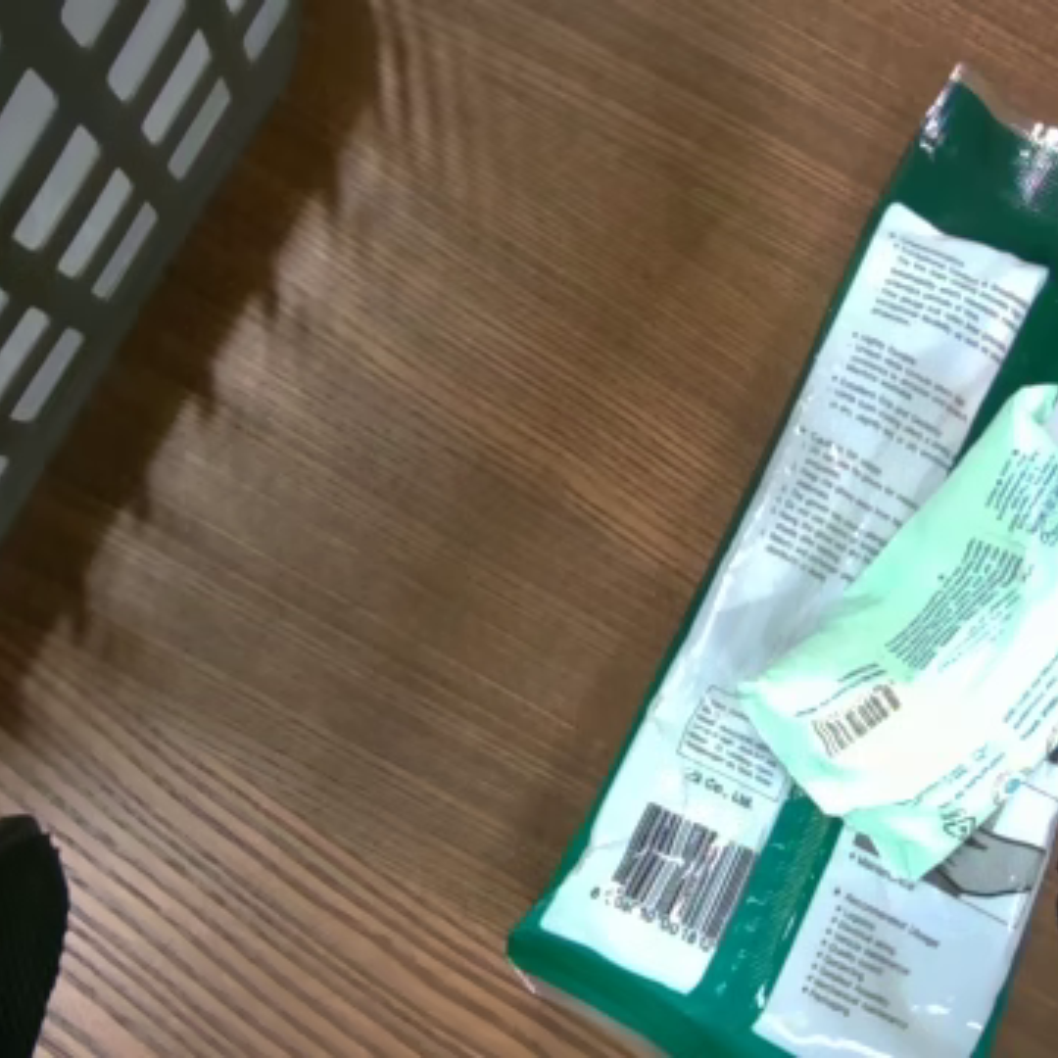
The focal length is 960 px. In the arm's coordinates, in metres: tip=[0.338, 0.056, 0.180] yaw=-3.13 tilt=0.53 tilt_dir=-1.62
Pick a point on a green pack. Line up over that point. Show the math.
Green pack: pixel (727, 927)
Going straight down, the gripper lands at: (540, 691)
Offset right in the image ≈ 0.054 m
Offset up in the image ≈ -0.065 m
Image right, in the arm's axes = (cos(yaw), sin(yaw)) = (cos(-3.13), sin(-3.13)) = (-1.000, -0.012)
Image up, in the arm's axes = (-sin(yaw), cos(yaw)) = (0.012, -1.000)
Move = offset right × image right + offset up × image up = 0.054 × (-1.000, -0.012) + (-0.065) × (0.012, -1.000) = (-0.055, 0.064) m
Target = tip + move = (0.338, 0.056) + (-0.055, 0.064) = (0.283, 0.120) m
Length of the move = √((-0.055)² + 0.064²) = 0.084 m
Already lined up (within 0.02 m)? 0.084 ≥ 0.02, so no
